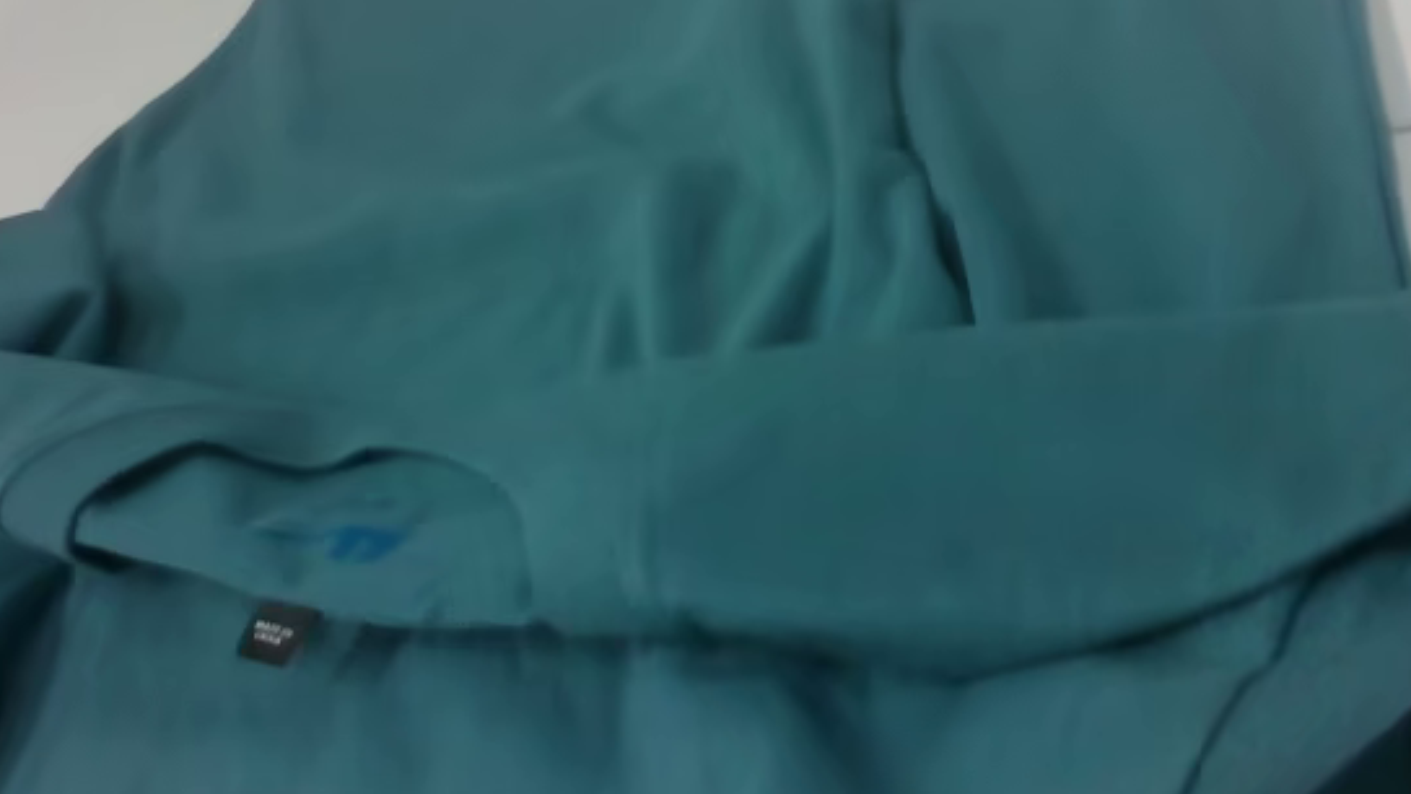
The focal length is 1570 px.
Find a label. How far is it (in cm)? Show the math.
Location: (271, 637)
Endpoints: (272, 665), (287, 605)
Apparent size = √((287 - 272)² + (665 - 605)²) = 62 px
True size ≈ 1.5 cm
Distance = focal length × true size / apparent size = 1570 × 1.5 / 62 = 38.0 cm
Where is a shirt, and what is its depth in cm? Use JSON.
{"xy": [654, 341], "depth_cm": 39.0}
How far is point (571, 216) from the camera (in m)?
0.450
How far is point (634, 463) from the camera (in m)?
0.358
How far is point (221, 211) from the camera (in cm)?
54.2
